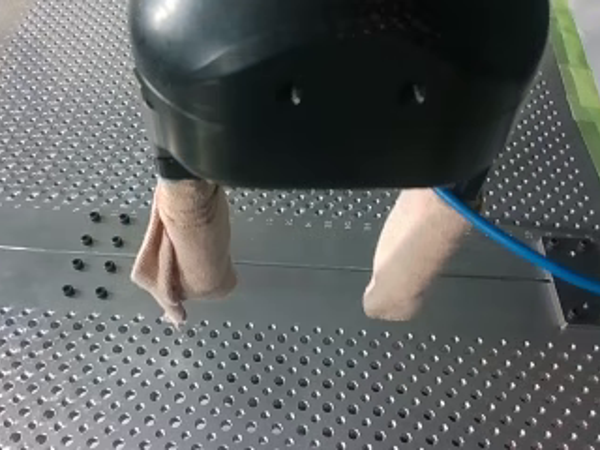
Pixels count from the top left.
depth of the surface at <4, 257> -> The depth of the surface at <4, 257> is 21.2 inches.
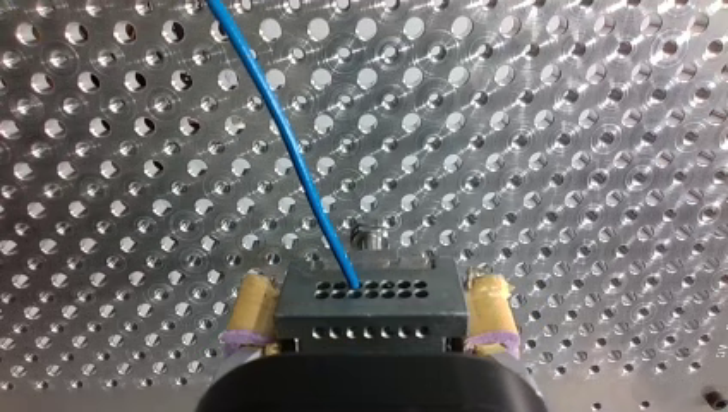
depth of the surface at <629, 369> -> The depth of the surface at <629, 369> is 11.4 inches.
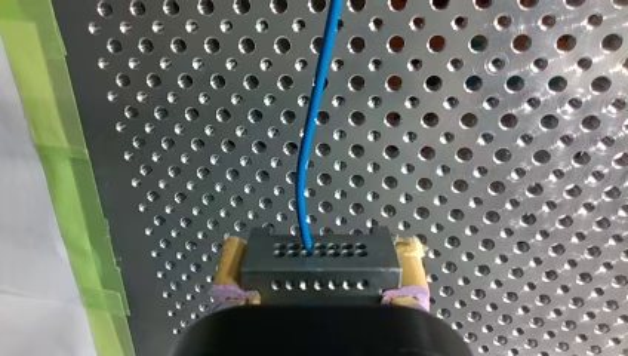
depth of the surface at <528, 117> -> The depth of the surface at <528, 117> is 9.1 inches.
